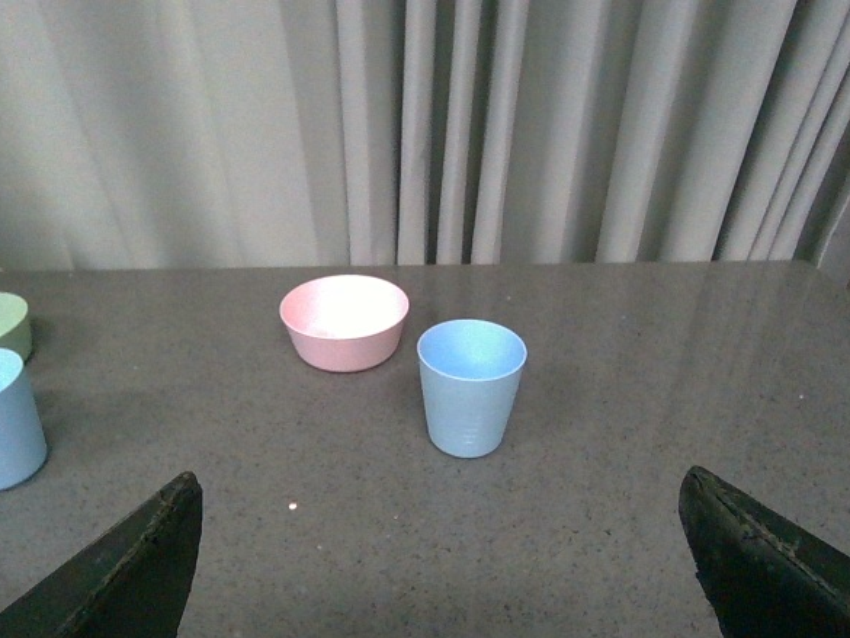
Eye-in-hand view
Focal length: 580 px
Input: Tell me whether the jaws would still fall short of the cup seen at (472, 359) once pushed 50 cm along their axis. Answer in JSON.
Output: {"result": false}
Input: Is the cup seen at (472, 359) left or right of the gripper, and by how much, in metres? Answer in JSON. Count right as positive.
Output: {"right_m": 0.05}
